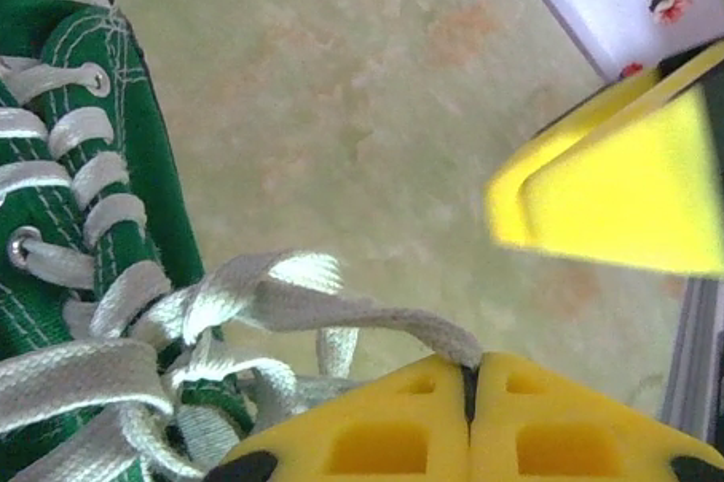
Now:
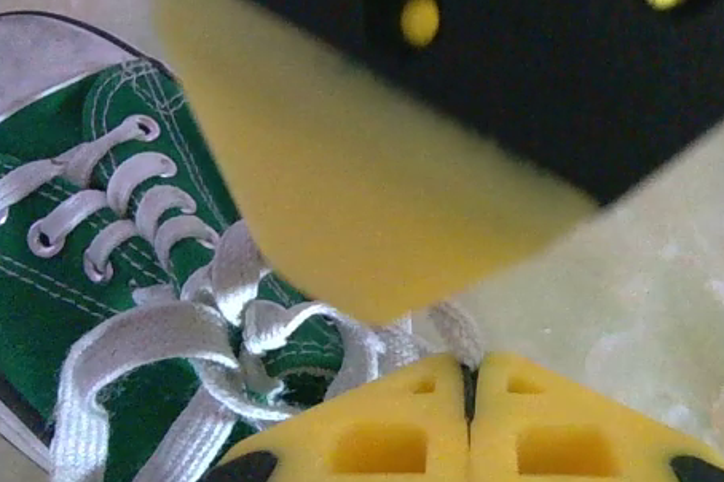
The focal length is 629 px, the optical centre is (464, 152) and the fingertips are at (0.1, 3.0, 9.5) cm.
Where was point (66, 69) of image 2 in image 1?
out of view
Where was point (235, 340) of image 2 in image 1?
[165, 361]
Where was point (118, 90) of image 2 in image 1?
[93, 32]
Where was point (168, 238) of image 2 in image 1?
[110, 216]
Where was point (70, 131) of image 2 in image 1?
[26, 41]
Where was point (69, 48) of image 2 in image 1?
out of view
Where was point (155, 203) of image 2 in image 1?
[107, 171]
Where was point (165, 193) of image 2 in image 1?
[117, 164]
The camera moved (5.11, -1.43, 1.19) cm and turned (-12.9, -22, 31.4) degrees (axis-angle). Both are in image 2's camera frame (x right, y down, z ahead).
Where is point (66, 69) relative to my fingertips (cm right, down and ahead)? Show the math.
Same point in image 1: out of view, so can't triangulate
Depth: about 17.6 cm
Right of the camera: about -11.3 cm
Down from the camera: about -2.4 cm
Offset = (right, down, depth) - fingertips = (-11.3, -2.4, 17.6) - (0.1, 3.0, 9.5) = (-11.4, -5.4, 8.1) cm
Would closing now pinch that exact spot? no
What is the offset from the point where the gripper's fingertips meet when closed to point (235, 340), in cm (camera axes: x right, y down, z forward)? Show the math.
Same point in image 1: (165, 361)
Lens distortion: small
Corrected for the turn = (165, 361) rotated by (12.9, 22, -31.4) degrees = (520, 256)
Disparity in x = 520 - 235 = 285 px
Pixels from centre = 520 - 464 = 56 px
Depth = (focal length * move right - pixels from centre * move ahead) / disparity = (629 * 5.11 - 56 * 1.19) / 285 = (3214.19 - 66.64) / 285 = 3147.55 / 285 = 11.0 cm
Right of the camera = (x - centre x) * depth / focal length = (235 - 464) * 11.0 / 629 = -4.0 cm
Down from the camera = (y - centre y) * depth / focal length = (340 - 152) * 11.0 / 629 = 3.3 cm
Offset = (right, down, depth) - fingertips = (-4.0, 3.3, 11.0) - (0.1, 3.0, 9.5) = (-4.1, 0.3, 1.5) cm
Would closing now pinch that exact spot? maybe
